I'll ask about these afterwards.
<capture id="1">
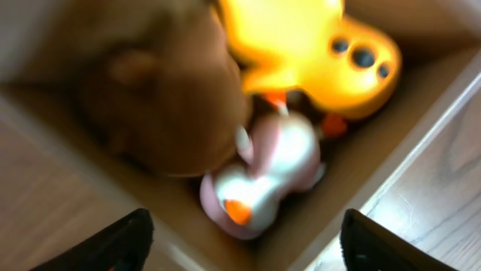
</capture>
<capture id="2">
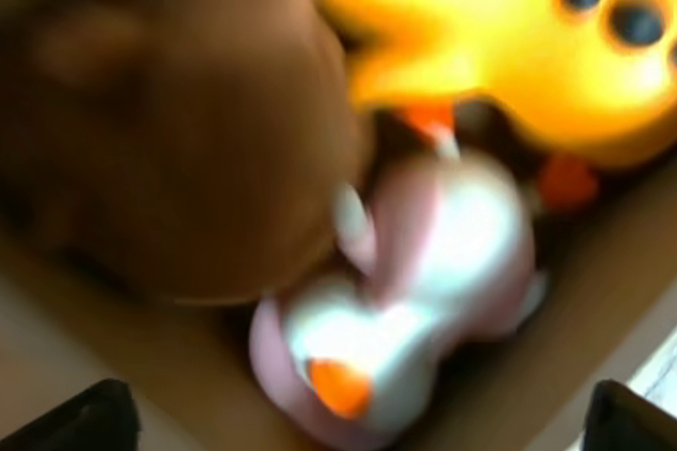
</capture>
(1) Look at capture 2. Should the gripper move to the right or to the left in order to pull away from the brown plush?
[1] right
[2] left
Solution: 1
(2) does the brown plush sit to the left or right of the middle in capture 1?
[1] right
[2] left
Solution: 2
